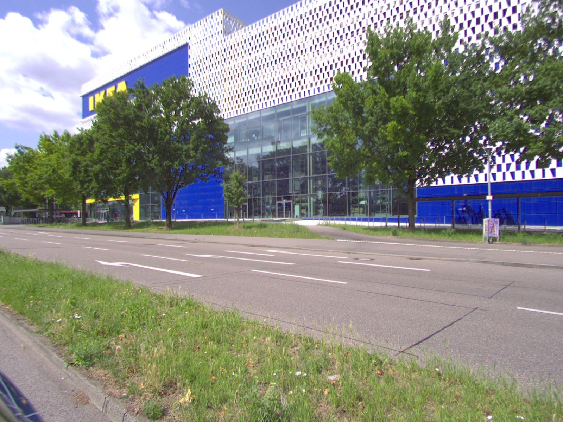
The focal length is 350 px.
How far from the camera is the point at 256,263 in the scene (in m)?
11.2

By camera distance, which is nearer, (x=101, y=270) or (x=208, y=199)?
(x=101, y=270)

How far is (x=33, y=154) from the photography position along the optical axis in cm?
5143

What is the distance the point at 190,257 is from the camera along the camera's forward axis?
12762mm

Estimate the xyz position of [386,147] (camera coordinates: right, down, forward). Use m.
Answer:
(6.62, -3.88, 22.12)

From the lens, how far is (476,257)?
41.4ft

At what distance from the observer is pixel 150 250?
52.1 feet

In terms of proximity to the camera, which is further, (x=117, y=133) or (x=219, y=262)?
(x=117, y=133)

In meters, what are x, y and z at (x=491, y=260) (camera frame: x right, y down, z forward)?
(7.07, 1.63, 11.83)

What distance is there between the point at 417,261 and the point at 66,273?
10639mm

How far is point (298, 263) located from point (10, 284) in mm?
7118

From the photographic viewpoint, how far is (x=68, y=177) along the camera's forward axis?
39.1 meters

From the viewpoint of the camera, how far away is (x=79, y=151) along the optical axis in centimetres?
3880

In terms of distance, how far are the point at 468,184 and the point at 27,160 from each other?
5998 cm

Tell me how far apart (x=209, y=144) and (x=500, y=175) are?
28661 mm

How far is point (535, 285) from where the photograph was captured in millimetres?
7611

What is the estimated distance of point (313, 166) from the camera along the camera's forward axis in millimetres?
57698

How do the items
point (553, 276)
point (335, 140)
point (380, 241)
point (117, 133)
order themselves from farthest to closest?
point (117, 133) → point (335, 140) → point (380, 241) → point (553, 276)

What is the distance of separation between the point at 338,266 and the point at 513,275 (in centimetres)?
459

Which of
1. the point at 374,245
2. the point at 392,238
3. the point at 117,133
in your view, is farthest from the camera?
the point at 117,133

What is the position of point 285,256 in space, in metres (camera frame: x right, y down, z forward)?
(0.15, 1.74, 13.77)

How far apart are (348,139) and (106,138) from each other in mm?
21319

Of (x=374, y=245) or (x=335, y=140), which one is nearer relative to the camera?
(x=374, y=245)
